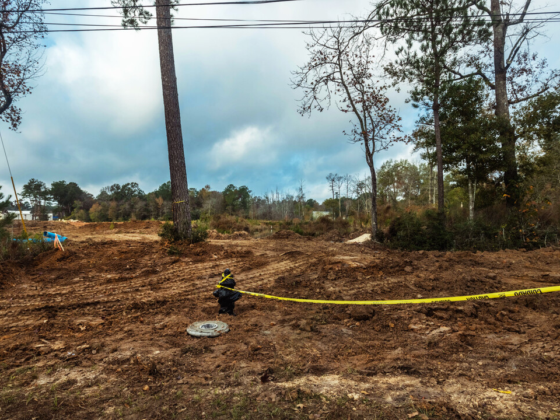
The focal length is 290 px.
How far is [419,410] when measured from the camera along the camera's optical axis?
2278mm

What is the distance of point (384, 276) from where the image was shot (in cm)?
715

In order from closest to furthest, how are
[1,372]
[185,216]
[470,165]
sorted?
[1,372] → [185,216] → [470,165]

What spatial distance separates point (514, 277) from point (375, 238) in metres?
6.99

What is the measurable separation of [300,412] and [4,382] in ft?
9.44

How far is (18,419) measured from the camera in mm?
2212

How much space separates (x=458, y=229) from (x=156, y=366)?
12739mm

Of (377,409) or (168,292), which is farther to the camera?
(168,292)

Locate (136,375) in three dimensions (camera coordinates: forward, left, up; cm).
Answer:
(287, 144, -165)

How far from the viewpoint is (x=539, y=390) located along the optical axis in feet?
8.03

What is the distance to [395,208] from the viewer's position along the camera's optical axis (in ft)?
65.6

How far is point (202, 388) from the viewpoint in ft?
8.75

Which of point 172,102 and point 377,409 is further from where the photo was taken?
point 172,102

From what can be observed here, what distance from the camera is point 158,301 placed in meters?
5.53

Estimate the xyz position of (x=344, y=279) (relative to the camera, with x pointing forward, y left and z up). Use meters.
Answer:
(6.93, -1.51, -1.65)

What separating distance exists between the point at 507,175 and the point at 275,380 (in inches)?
615

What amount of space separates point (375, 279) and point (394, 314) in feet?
7.46

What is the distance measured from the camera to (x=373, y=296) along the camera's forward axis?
5857mm

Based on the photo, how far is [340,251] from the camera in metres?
11.4

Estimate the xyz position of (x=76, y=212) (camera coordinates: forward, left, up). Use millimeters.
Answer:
(45071, 32083, -337)

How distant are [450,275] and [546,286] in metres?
1.66

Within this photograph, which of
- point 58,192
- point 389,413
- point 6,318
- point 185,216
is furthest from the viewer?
point 58,192

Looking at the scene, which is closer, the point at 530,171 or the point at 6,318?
the point at 6,318
